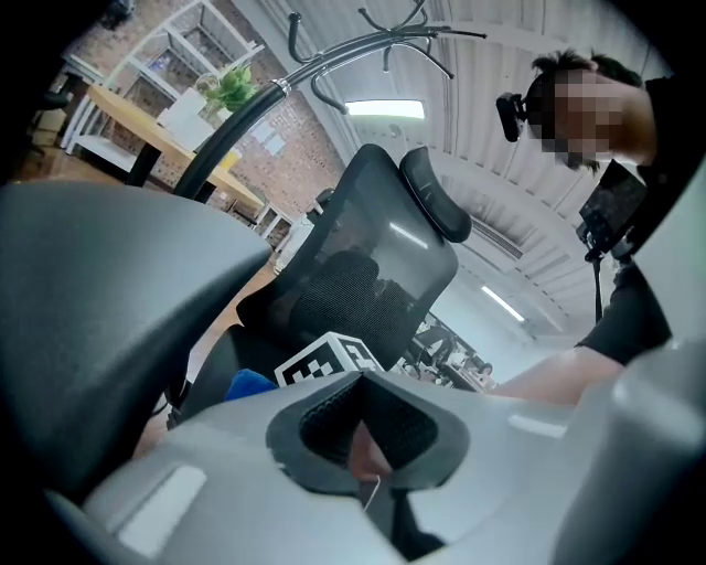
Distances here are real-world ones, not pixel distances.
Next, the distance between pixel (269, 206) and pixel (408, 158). 288 centimetres.
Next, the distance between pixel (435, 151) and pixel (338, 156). 190 centimetres.
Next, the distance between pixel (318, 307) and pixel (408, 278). 26 centimetres.
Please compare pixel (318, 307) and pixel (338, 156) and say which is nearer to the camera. Pixel (318, 307).
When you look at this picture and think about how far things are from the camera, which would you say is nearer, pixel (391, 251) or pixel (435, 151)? Pixel (391, 251).
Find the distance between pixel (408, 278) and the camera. 46 centimetres.
